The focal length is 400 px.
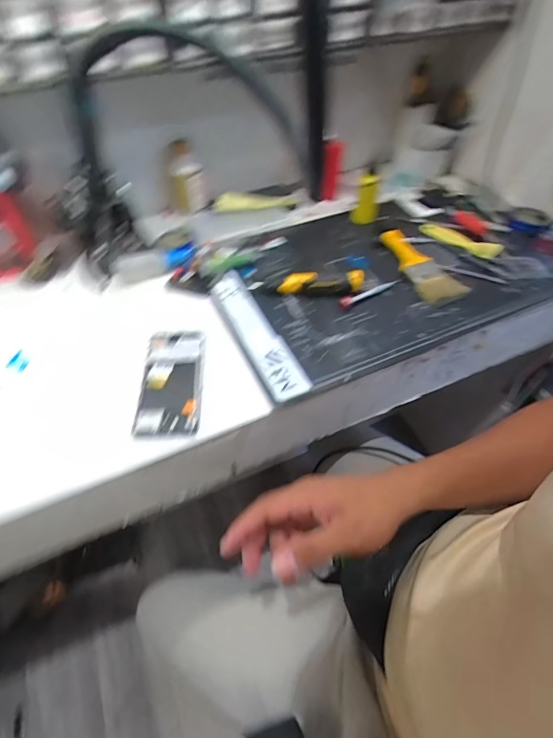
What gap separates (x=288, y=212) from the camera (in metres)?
0.714

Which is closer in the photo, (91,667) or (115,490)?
(115,490)

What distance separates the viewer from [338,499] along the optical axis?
33.4cm

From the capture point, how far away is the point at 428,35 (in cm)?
54.5

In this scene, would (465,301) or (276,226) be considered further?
(276,226)

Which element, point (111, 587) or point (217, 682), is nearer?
point (217, 682)

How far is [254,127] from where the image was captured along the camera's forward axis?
65.3cm

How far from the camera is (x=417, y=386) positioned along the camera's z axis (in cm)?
57.0

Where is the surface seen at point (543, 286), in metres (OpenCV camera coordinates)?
(0.389, -0.121, 0.581)

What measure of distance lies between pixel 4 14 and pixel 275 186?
1.534ft

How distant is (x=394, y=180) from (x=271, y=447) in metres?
0.570

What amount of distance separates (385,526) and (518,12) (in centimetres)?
76.5

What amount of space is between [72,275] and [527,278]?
681 millimetres

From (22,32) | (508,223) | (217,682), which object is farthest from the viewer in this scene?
(508,223)

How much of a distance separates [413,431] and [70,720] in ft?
3.634

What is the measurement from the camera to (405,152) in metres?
0.744

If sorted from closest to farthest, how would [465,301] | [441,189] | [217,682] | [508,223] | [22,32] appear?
1. [22,32]
2. [217,682]
3. [465,301]
4. [508,223]
5. [441,189]

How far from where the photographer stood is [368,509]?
0.333 metres

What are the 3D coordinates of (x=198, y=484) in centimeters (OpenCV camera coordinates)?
(-10.2, 15.1, 52.0)

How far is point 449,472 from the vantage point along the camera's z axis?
0.363 meters

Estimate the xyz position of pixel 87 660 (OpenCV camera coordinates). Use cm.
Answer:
(-44.5, 68.7, 93.8)

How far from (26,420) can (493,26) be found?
0.852m

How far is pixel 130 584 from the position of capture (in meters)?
1.006
